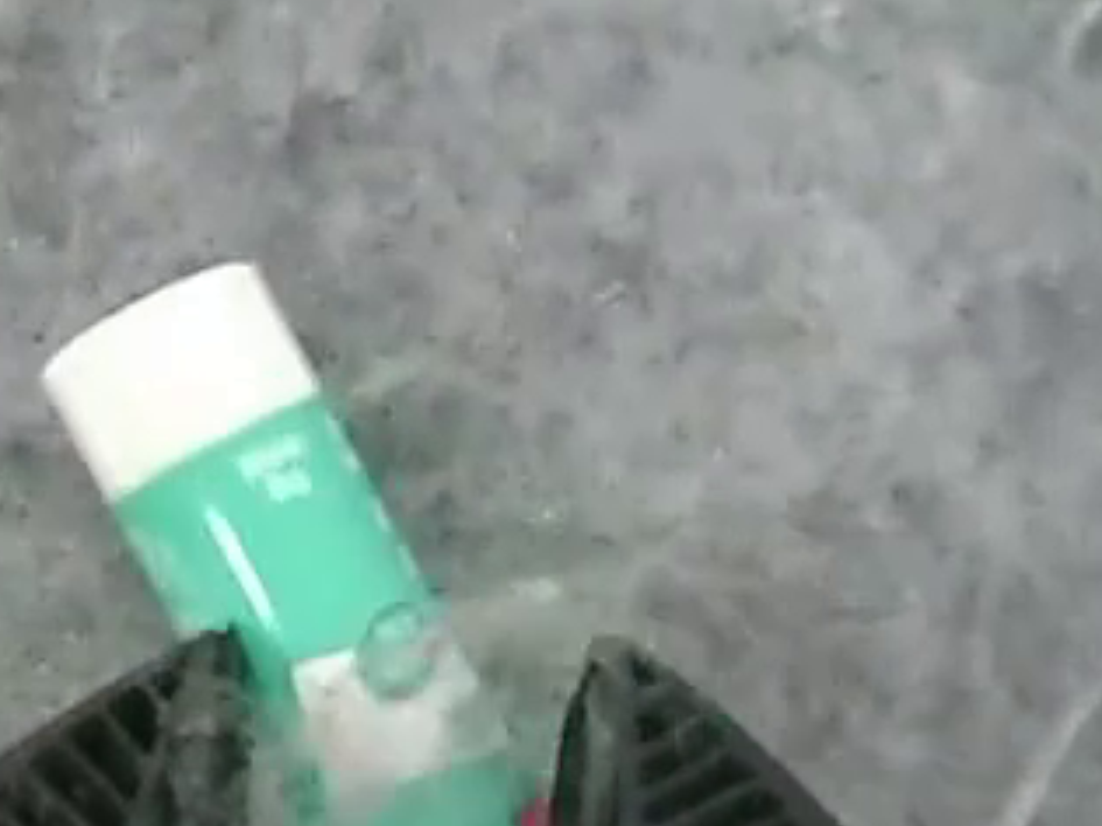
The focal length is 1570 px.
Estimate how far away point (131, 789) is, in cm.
11.6
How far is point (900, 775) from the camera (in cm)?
14.1
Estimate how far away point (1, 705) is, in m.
0.141
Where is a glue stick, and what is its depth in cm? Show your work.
Position in the image: (187, 397)
Edge pixels: (292, 824), (493, 718)
Apparent size = √((493 − 292)² + (824 − 718)²) = 227 px
Real size ≈ 1.8 cm
Depth = focal length × real size / apparent size = 1570 × 1.8 / 227 = 12.4 cm
